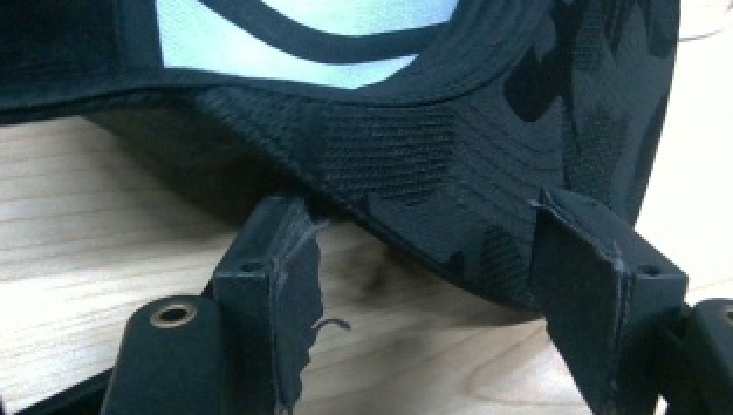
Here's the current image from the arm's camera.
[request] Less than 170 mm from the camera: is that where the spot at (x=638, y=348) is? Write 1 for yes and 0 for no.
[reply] 1
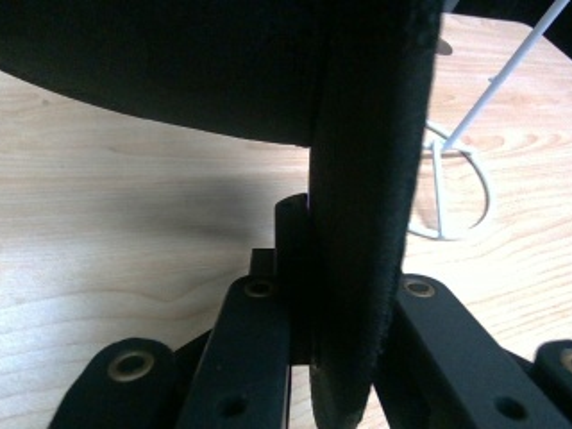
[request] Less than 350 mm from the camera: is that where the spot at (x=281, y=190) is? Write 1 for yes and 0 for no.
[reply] 1
